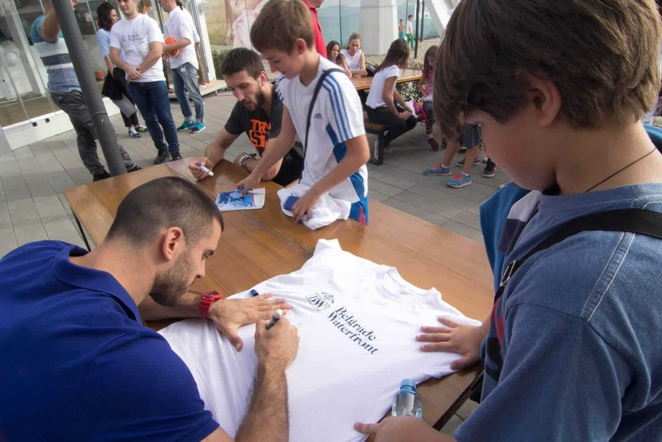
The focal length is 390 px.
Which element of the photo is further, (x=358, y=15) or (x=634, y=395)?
(x=358, y=15)

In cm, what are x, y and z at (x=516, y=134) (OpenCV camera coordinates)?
(28, -13, 59)

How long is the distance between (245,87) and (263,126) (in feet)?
1.01

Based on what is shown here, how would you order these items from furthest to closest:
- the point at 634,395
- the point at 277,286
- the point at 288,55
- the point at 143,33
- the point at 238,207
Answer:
the point at 143,33 > the point at 238,207 > the point at 288,55 > the point at 277,286 > the point at 634,395

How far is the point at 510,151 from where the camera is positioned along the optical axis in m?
0.62

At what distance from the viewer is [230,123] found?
2.83 m

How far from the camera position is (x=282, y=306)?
131 cm

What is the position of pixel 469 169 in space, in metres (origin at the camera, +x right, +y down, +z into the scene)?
(1.50, -0.55, 4.26)

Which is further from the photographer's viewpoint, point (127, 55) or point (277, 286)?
point (127, 55)

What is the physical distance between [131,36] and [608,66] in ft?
17.3

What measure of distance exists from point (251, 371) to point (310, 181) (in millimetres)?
1182

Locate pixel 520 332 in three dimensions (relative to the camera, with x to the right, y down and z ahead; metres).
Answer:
(0.26, 0.15, 0.54)

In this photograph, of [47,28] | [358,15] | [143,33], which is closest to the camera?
[47,28]

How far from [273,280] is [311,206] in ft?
1.73

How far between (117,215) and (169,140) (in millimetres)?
4183

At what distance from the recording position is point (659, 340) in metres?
0.48

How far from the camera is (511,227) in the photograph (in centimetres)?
80

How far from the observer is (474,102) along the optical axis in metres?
0.62

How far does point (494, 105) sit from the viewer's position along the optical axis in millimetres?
588

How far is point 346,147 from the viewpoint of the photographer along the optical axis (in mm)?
1859

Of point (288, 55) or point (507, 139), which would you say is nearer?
point (507, 139)

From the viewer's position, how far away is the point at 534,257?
1.92 feet

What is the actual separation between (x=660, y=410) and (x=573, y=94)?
484 millimetres
